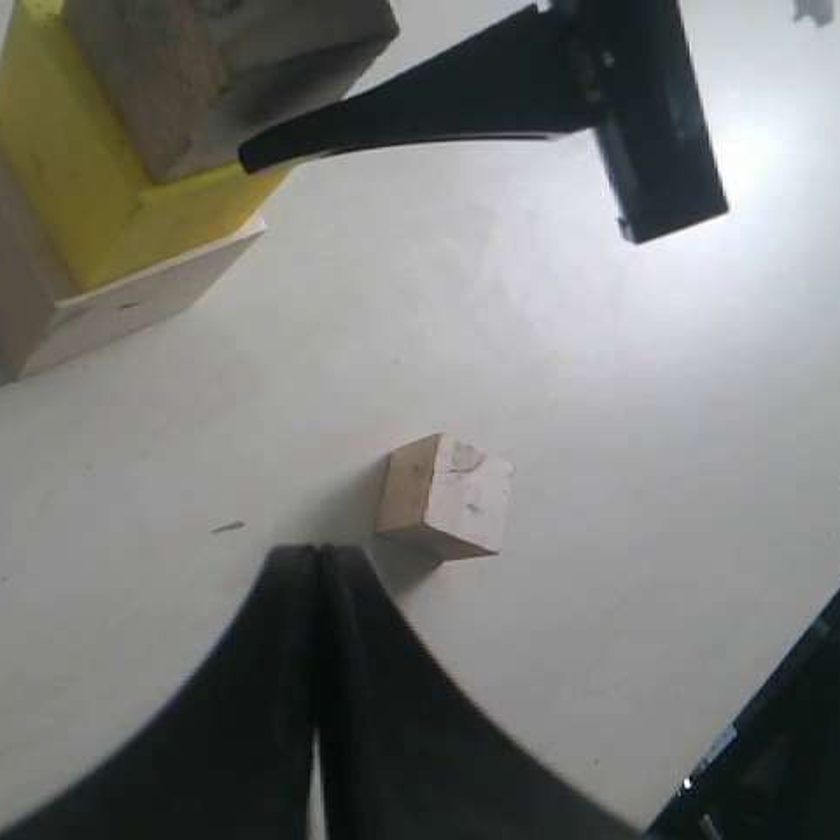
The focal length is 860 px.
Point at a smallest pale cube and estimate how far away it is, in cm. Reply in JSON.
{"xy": [447, 490], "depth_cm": 35.0}
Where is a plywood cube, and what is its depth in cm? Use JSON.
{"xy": [42, 319], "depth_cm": 26.9}
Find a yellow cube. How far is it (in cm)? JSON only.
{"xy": [116, 223], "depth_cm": 22.3}
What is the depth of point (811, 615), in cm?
48.7
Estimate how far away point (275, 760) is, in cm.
6.8
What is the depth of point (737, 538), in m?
0.47
